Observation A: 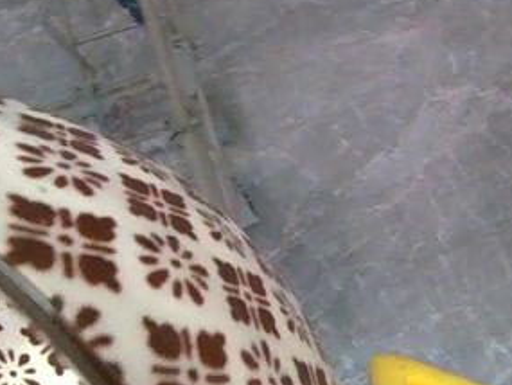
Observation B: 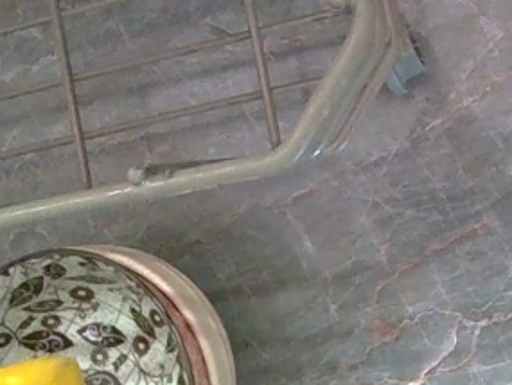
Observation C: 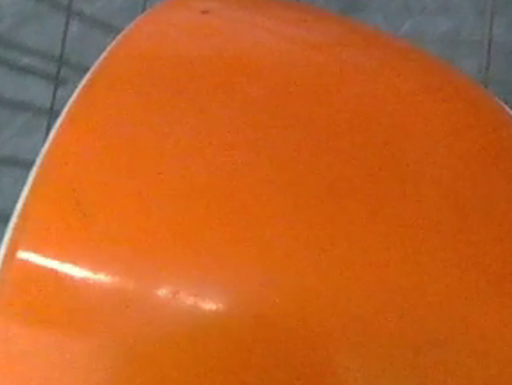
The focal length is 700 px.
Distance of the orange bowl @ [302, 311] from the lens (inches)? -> Approximately 2.6 inches.
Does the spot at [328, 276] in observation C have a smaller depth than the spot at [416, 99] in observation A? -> Yep.
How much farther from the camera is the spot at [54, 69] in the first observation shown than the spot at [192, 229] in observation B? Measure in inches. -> 2.7 inches.
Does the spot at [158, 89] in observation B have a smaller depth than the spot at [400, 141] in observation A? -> Yep.
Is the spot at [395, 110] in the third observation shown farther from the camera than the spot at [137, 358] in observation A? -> Yep.
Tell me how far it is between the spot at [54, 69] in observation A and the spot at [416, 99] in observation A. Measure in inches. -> Approximately 8.1 inches.
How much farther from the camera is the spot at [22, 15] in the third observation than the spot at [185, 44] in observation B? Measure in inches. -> 7.5 inches.
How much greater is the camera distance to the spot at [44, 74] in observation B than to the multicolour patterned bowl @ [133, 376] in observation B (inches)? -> Approximately 2.5 inches.
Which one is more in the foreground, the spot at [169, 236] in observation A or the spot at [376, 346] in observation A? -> The spot at [169, 236] in observation A.
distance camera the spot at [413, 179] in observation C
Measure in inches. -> Approximately 2.8 inches.
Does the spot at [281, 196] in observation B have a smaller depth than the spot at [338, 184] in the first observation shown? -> Yep.
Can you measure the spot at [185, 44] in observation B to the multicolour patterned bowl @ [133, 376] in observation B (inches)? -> Approximately 5.9 inches.
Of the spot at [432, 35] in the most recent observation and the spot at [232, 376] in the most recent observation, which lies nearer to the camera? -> The spot at [232, 376] in the most recent observation.
